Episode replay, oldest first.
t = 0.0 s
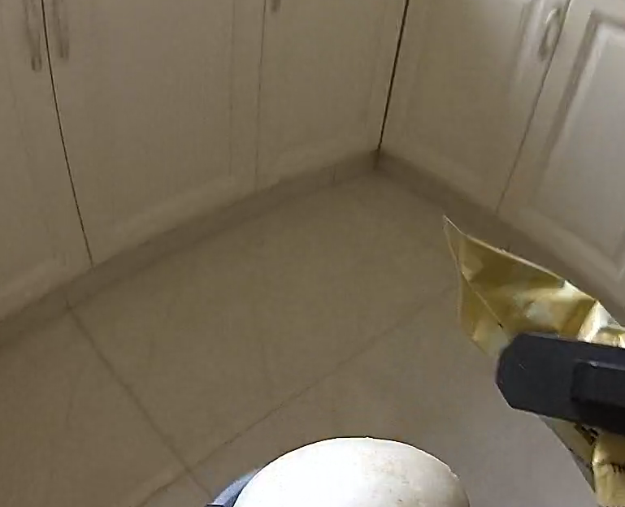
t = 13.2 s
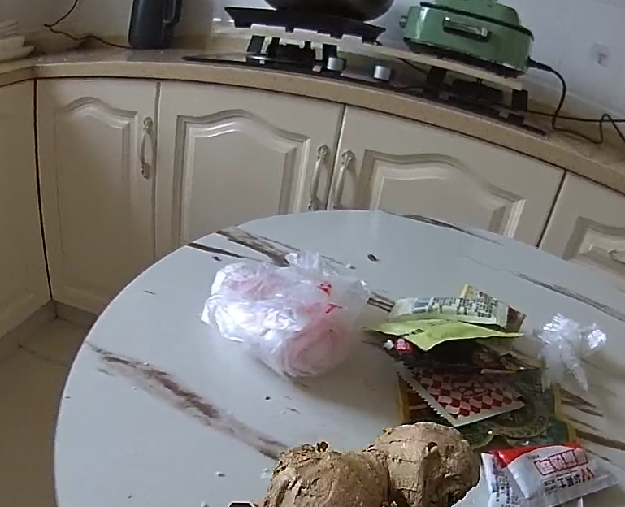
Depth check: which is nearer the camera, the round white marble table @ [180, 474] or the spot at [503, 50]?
the round white marble table @ [180, 474]

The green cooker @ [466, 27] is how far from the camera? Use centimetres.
83 centimetres

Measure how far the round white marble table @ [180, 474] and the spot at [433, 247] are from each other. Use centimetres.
34 centimetres

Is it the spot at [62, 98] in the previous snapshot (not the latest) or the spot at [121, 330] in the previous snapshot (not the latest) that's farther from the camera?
the spot at [121, 330] in the previous snapshot (not the latest)

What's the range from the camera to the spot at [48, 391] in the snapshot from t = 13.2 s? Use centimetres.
115 centimetres

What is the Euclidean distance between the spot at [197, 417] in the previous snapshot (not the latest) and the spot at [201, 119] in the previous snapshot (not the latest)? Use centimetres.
57 centimetres

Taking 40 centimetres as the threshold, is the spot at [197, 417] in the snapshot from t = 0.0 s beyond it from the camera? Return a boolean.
true

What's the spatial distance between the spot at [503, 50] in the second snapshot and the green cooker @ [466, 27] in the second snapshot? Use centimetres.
8 centimetres

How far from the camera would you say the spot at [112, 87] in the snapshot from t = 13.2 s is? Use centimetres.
102 centimetres

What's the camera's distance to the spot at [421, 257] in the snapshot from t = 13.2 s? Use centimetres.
46 centimetres

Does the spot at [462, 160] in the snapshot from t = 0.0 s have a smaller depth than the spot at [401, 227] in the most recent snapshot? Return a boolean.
false

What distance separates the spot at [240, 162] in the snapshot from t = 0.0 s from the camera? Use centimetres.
115 centimetres

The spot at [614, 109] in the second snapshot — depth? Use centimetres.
117 centimetres

